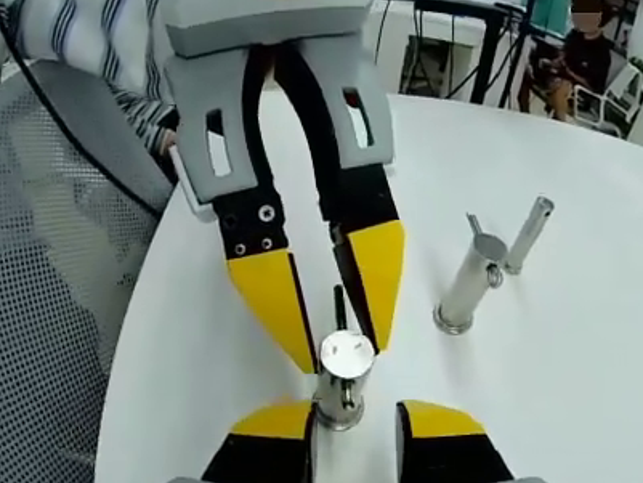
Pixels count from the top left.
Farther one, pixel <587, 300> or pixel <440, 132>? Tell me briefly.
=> Pixel <440, 132>, it's more distant.
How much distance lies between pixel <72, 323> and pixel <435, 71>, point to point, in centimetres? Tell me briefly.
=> Approximately 227.4 centimeters.
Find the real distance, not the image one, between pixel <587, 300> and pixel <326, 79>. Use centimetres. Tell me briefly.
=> My estimate is 24.5 centimeters.
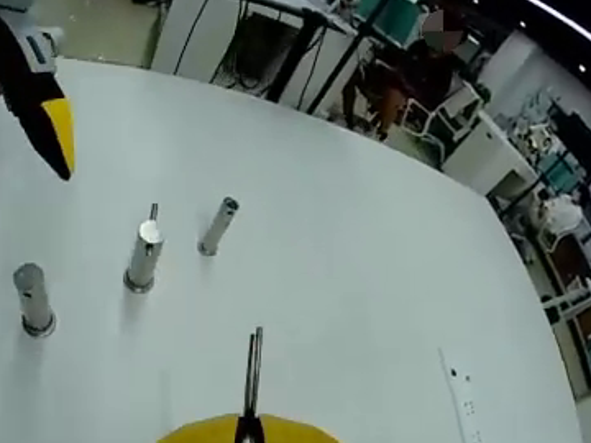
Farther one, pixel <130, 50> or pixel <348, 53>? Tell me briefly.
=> Pixel <130, 50>, it's more distant.
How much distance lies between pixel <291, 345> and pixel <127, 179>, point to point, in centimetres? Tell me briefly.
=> Approximately 22.4 centimeters.
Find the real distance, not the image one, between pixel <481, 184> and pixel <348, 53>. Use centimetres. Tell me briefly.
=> My estimate is 211.3 centimeters.
